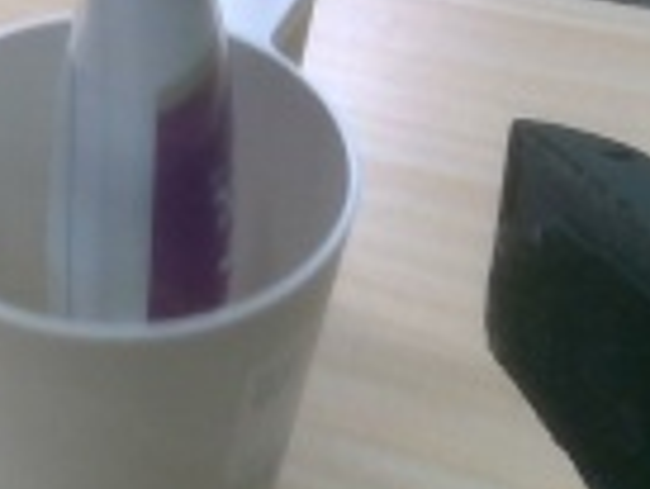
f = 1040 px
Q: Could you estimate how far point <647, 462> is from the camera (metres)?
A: around 0.086 metres
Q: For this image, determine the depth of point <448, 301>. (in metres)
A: around 0.284 metres
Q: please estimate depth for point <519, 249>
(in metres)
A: around 0.103 metres
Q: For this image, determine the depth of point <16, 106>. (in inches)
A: around 7.2 inches
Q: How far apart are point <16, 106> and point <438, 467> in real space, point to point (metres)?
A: around 0.127 metres
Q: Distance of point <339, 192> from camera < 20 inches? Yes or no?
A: yes
